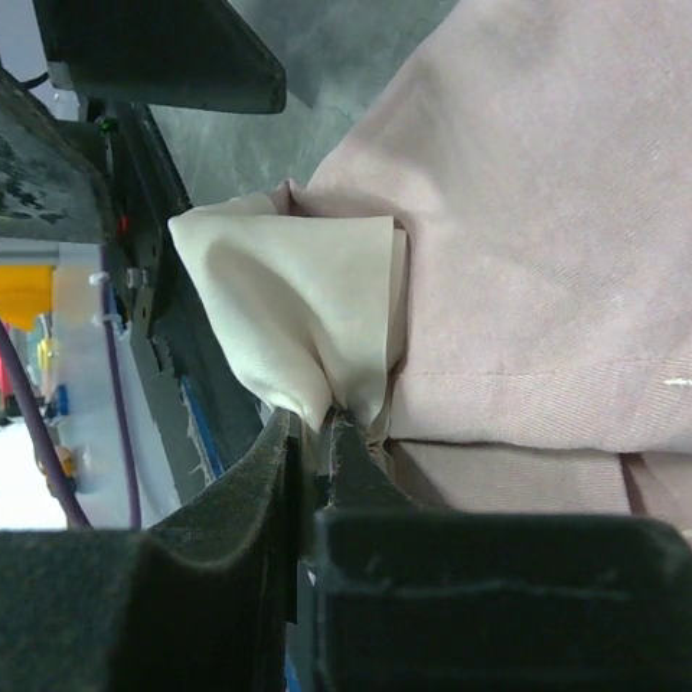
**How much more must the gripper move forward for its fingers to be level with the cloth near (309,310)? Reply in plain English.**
Projected onto the approach axis, the distance from the fingertips to the cloth near (309,310) comes to 1.3 cm.

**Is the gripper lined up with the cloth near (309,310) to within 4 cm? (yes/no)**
yes

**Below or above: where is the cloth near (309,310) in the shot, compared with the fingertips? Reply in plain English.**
In the shot, the cloth near (309,310) is above the fingertips.

